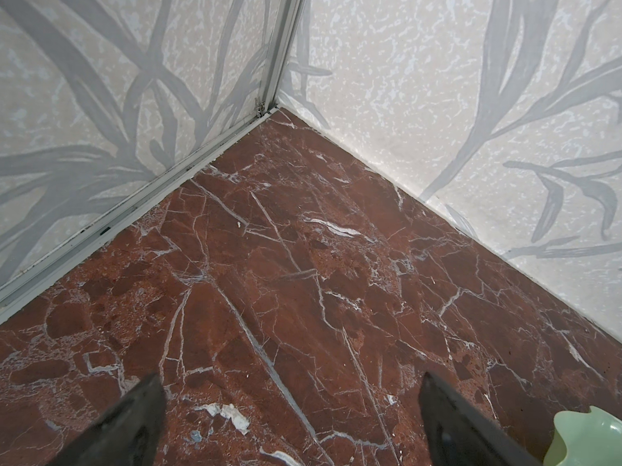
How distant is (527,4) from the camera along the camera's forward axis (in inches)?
15.29

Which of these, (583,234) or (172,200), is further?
(583,234)

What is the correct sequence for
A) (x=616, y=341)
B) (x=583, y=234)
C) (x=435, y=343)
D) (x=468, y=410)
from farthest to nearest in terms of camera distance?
(x=616, y=341)
(x=583, y=234)
(x=435, y=343)
(x=468, y=410)

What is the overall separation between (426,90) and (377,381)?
1.443 feet

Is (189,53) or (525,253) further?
(525,253)

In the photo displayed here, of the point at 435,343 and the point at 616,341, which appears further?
the point at 616,341

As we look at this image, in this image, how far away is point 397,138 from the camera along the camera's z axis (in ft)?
1.83

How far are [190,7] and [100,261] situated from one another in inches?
11.46

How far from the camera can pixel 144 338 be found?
10.54 inches

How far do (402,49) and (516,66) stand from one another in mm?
166

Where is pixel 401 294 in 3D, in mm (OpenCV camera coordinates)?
(134, 87, 427)

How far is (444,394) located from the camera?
0.08 meters

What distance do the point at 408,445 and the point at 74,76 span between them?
1.606ft

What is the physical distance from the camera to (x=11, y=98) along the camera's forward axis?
20.4 centimetres

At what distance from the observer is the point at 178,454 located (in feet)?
0.77

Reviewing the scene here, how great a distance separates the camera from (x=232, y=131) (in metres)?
0.55

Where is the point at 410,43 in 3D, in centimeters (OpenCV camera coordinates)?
(15.9, -28.7, 46.0)

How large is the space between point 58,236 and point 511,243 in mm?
765

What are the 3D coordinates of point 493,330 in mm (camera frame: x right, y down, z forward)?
(288, 145, 463)

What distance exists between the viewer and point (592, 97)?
1.374 feet

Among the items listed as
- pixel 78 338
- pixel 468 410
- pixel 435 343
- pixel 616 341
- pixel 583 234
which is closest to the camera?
pixel 468 410

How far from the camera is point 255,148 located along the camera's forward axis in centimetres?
47.2

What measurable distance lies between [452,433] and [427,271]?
0.43m
